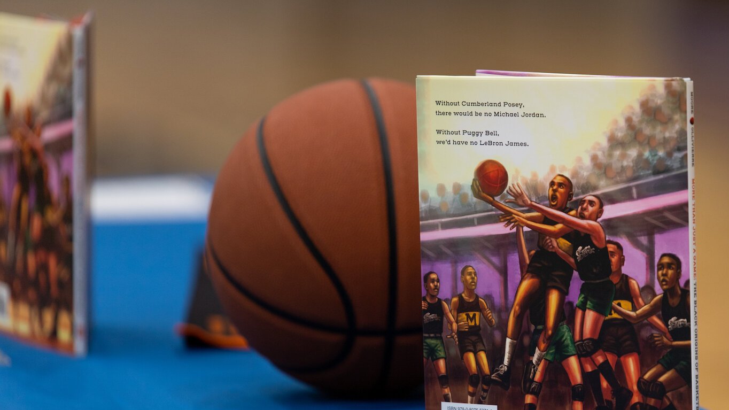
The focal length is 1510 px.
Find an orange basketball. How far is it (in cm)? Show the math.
Pixel: (326, 238)
Endpoints: (320, 86), (331, 392)
Span in the image = sqrt((331 - 320)^2 + (392 - 86)^2) = 306 px
Real span: about 24.9 cm
Distance from the camera = focal length * real span / span in the image = 1510 * 24.9 / 306 = 122.9 cm
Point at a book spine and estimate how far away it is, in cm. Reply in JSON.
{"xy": [692, 275], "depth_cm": 101.3}
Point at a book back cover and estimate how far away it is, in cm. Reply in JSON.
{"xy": [560, 270], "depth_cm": 103.9}
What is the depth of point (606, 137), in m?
1.024
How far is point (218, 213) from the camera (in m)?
1.280
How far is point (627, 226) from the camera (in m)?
1.021
